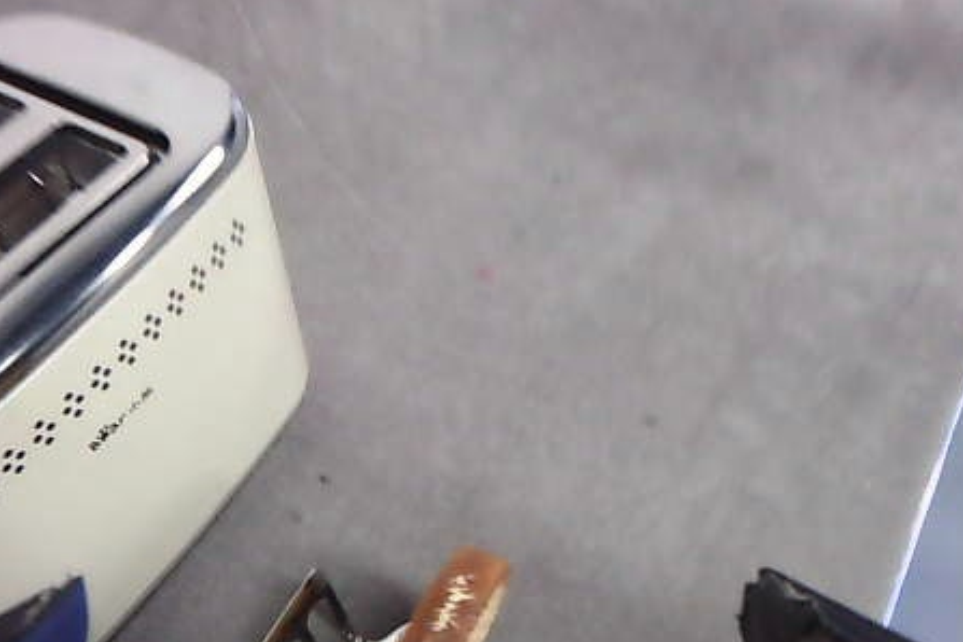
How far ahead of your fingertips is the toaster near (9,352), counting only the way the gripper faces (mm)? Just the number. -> 179
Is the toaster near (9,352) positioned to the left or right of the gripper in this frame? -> left
